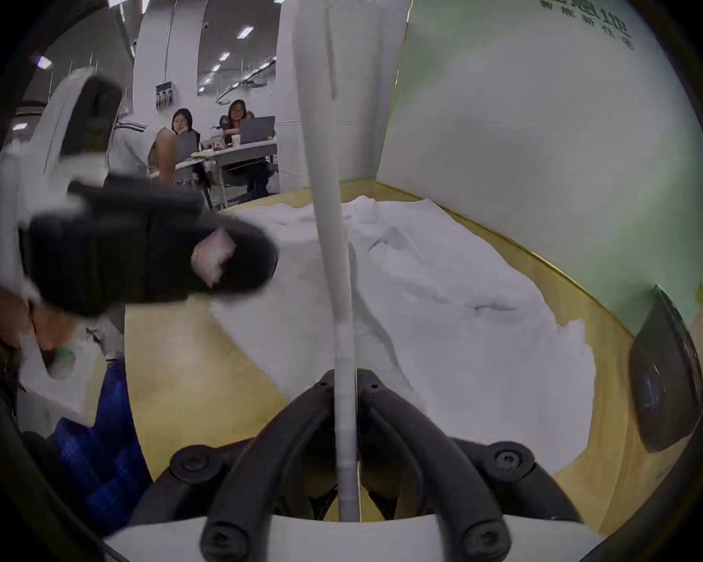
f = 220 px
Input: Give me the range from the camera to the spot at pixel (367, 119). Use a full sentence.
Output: The spot at pixel (367, 119) has a depth from the camera of 573 millimetres.
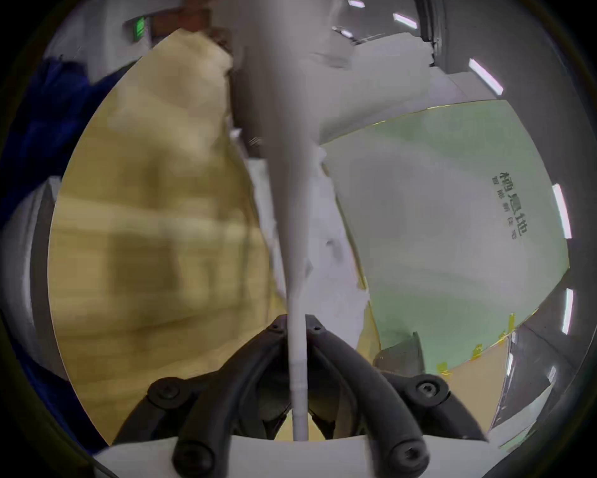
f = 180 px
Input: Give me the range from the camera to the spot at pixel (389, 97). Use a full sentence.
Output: The spot at pixel (389, 97) has a depth from the camera of 562 millimetres.
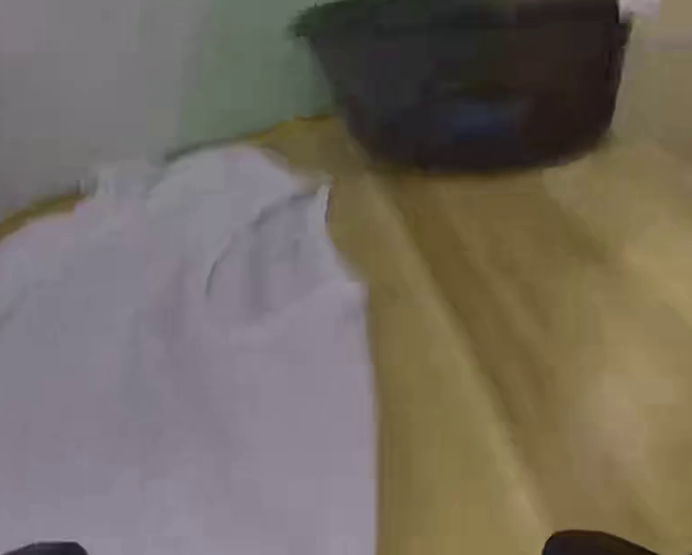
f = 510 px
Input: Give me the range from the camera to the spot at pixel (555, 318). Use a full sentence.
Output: The spot at pixel (555, 318) has a depth from the camera of 295 millimetres.
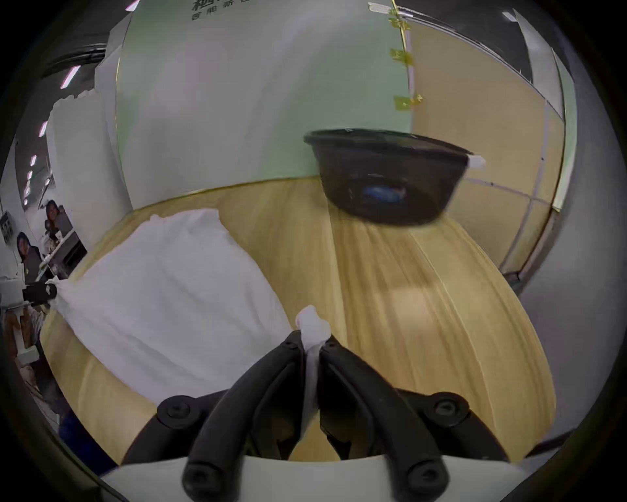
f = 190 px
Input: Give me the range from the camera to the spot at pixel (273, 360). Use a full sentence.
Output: The spot at pixel (273, 360) has a depth from the camera of 72 millimetres.
